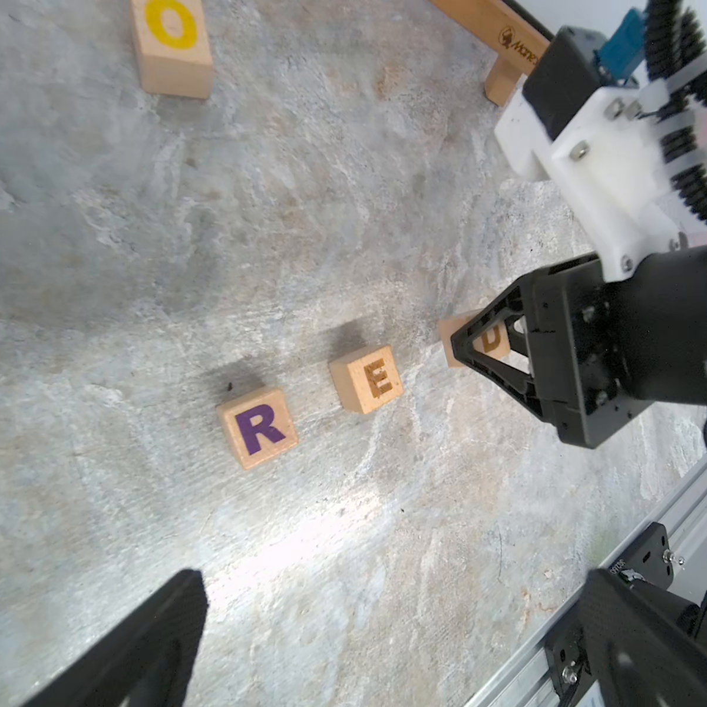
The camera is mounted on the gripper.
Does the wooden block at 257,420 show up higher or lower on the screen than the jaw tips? Higher
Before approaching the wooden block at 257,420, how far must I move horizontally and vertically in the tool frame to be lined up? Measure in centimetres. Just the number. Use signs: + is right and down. -6.8, 2.5
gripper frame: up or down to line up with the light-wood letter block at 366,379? down
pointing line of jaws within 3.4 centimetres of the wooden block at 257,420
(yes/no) No
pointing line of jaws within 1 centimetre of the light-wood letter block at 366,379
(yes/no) No
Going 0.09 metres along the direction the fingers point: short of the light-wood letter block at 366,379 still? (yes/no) Yes
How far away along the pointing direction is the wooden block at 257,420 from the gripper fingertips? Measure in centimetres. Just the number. 9.9
